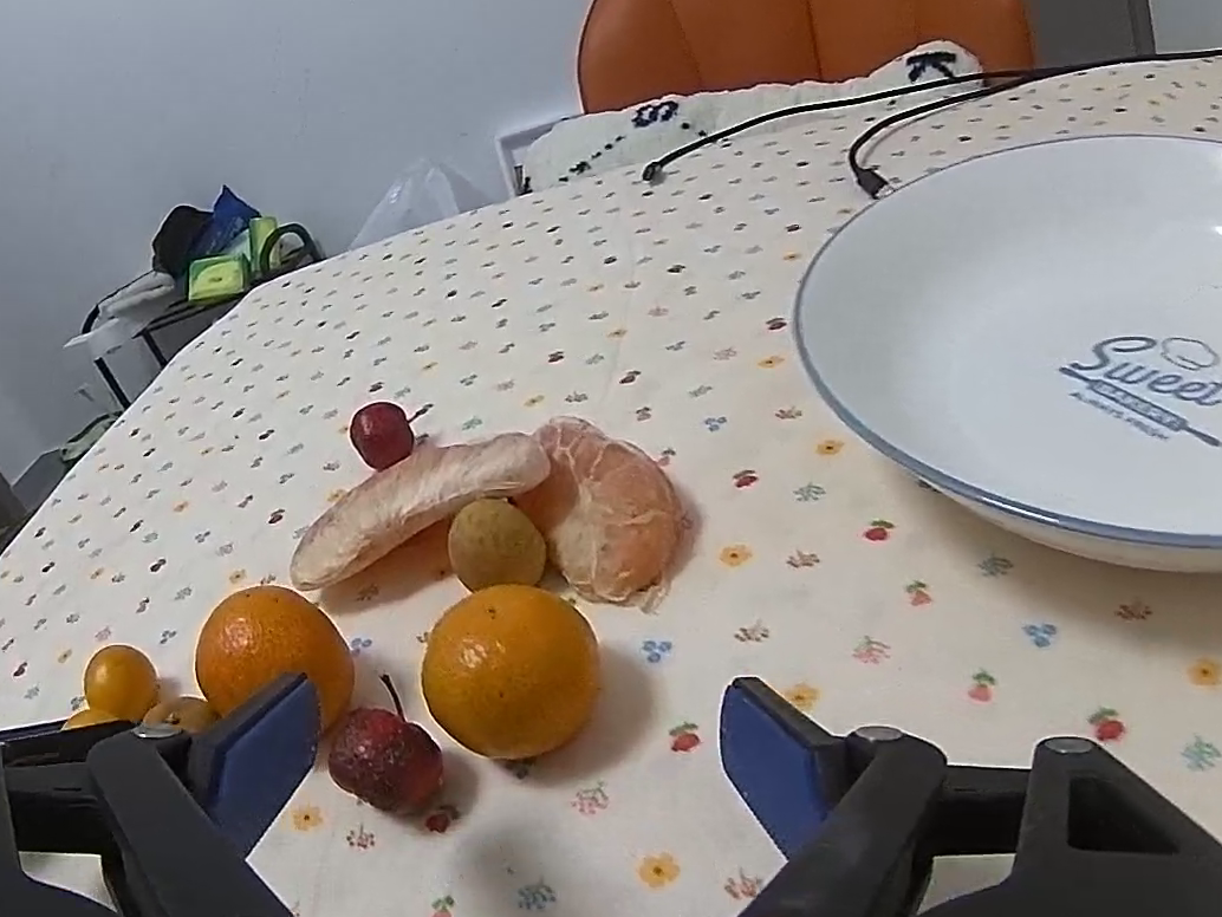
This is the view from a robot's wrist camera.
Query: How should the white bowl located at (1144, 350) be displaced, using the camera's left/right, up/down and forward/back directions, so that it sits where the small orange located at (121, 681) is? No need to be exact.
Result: left 297 mm / down 97 mm / forward 40 mm
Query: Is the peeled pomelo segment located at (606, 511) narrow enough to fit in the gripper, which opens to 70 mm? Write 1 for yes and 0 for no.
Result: 1
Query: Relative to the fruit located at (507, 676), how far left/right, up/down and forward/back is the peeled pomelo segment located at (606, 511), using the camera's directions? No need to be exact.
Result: right 25 mm / up 31 mm / forward 50 mm
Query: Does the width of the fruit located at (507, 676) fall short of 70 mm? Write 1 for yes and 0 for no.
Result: 1
